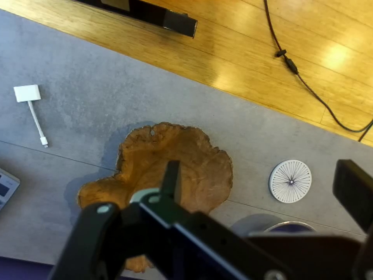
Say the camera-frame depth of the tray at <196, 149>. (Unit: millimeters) approx. 558 mm
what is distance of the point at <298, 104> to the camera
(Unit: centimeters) approx. 143.0 cm
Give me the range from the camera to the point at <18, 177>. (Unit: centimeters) approx. 55.5 cm
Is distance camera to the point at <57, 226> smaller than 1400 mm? yes
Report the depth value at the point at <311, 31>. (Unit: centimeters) approx. 134.0 cm
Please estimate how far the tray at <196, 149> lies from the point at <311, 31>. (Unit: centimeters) approx. 111.6 cm
